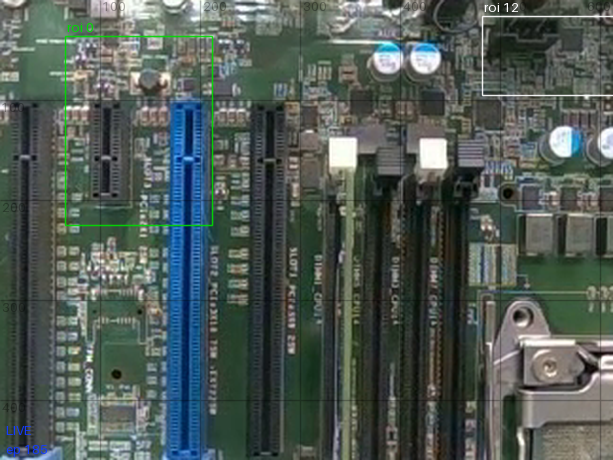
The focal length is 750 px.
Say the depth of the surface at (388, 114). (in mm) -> roughly 201 mm
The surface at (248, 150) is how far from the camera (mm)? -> roughly 199 mm
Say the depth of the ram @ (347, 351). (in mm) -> roughly 189 mm
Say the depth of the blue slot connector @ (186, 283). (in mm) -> roughly 191 mm
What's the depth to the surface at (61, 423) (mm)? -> roughly 194 mm
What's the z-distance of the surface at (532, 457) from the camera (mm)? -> roughly 191 mm
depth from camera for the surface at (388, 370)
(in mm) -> roughly 194 mm
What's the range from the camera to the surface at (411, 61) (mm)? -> roughly 193 mm
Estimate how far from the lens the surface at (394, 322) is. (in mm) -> roughly 195 mm
